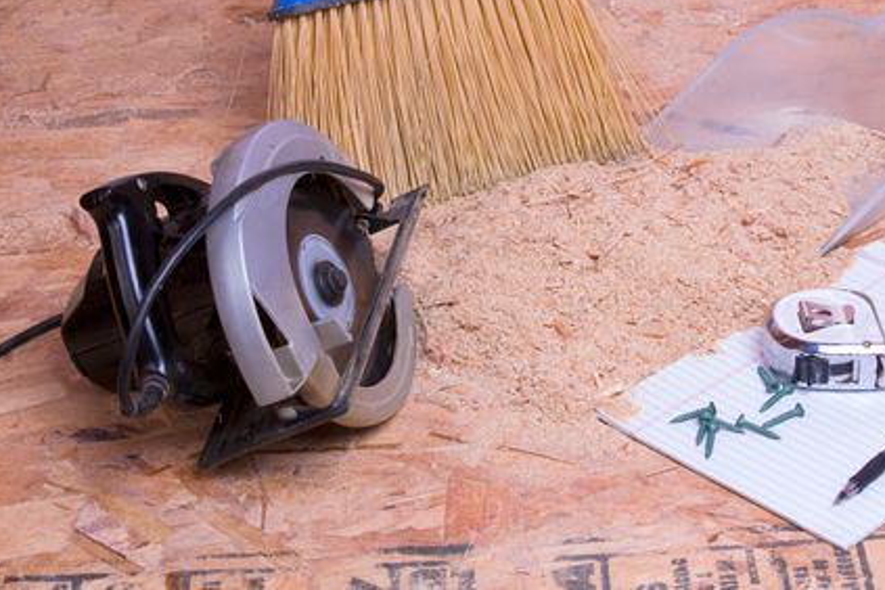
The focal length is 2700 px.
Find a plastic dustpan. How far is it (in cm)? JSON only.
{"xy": [831, 88], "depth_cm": 234.5}
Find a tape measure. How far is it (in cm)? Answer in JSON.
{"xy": [829, 342], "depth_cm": 200.1}
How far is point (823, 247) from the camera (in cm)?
216.2
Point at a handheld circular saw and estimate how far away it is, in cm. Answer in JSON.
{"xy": [250, 293], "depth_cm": 183.7}
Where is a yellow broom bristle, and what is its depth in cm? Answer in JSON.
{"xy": [457, 76], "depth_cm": 225.1}
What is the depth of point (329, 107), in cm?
224.5
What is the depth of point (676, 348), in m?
2.063
